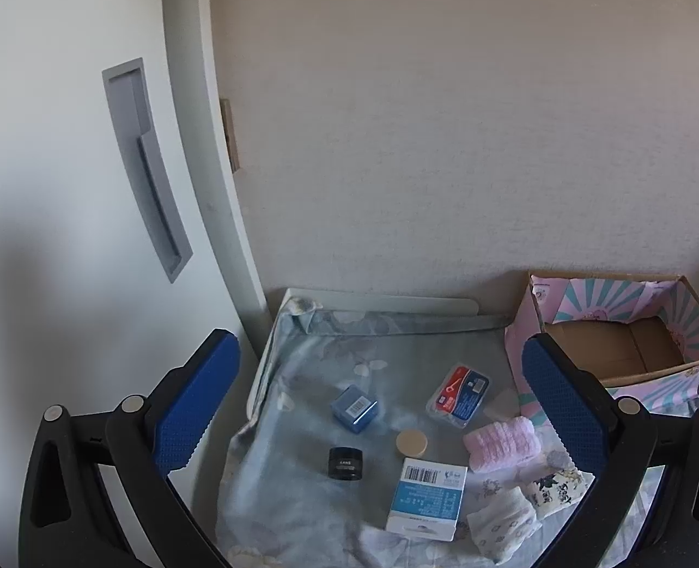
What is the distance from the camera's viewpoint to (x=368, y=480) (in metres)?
0.35

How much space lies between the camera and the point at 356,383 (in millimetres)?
456

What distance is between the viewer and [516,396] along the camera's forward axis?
1.316ft

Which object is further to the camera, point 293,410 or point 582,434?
point 293,410

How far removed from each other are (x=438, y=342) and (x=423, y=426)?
145 mm

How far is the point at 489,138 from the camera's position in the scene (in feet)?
1.06

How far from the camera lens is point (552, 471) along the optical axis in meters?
0.30

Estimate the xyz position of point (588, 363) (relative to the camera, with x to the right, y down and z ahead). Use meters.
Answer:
(0.361, 0.130, 0.405)

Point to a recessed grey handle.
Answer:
(145, 166)

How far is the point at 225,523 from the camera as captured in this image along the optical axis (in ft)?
0.99

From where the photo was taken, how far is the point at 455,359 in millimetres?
471

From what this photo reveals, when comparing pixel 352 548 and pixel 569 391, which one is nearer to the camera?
pixel 569 391

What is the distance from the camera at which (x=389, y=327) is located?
520 mm

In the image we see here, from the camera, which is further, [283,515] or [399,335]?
[399,335]

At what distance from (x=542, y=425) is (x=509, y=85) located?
1.355 feet

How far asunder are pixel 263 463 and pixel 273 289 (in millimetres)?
272

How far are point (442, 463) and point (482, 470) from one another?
5.0 cm

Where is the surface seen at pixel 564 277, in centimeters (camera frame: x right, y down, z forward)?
(30.7, -0.6, 40.6)
